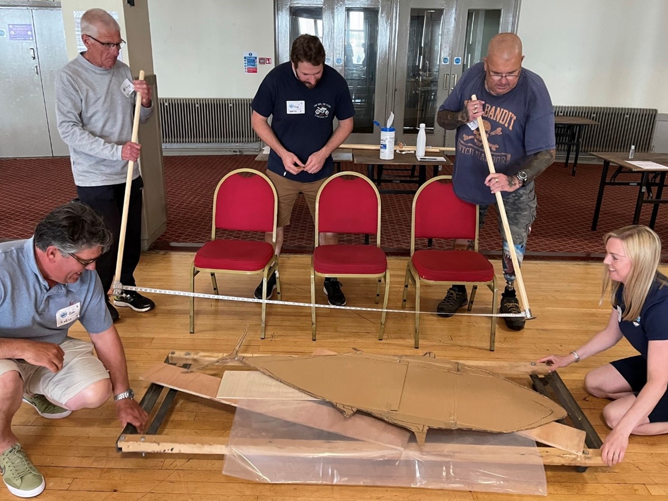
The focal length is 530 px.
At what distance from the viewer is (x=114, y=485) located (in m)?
1.96

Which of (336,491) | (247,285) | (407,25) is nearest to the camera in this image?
(336,491)

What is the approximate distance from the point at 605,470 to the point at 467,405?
1.96 feet

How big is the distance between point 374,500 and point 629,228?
1.41m

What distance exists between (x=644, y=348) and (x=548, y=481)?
2.22 feet

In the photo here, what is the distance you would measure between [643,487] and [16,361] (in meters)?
2.43

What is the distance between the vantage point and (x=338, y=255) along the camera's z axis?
9.96ft

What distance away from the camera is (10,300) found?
73.2 inches

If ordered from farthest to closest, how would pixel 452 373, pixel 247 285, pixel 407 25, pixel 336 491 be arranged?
pixel 407 25 > pixel 247 285 > pixel 452 373 > pixel 336 491

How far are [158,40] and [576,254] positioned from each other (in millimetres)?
6675

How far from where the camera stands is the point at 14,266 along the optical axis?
186cm

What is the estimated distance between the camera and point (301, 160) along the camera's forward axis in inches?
132

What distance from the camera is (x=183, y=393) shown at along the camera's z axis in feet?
8.25

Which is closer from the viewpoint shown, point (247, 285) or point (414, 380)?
point (414, 380)

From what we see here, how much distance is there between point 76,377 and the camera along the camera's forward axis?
6.75ft

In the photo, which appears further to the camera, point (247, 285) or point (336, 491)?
point (247, 285)

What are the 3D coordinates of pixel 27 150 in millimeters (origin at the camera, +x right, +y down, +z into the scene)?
(-4527, -1481, 7818)

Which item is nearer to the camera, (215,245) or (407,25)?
(215,245)

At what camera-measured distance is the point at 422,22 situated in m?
8.16

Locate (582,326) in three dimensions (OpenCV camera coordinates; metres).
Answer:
(1.53, 0.47, 3.28)

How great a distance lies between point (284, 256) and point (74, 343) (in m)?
2.16

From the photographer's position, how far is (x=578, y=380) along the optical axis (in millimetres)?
2698

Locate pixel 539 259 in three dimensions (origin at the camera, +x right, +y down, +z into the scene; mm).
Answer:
(1669, 77, 4323)
